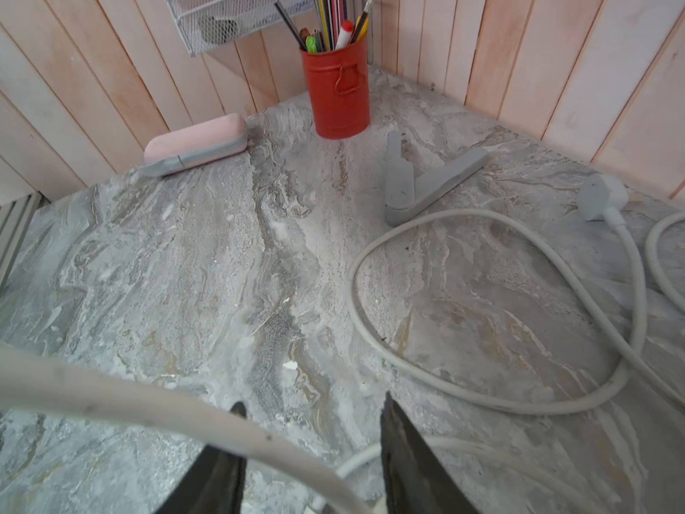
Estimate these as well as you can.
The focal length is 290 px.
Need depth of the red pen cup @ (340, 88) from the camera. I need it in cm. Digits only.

40.2

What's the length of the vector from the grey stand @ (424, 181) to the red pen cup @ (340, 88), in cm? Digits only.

18.4

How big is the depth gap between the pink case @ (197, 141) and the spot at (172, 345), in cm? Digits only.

17.4

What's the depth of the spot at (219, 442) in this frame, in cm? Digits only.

7.2

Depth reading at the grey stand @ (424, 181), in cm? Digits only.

33.2

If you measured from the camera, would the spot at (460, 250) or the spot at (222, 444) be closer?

spot at (222, 444)

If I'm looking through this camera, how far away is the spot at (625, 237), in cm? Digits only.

26.2

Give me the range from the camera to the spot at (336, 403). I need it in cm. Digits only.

22.6

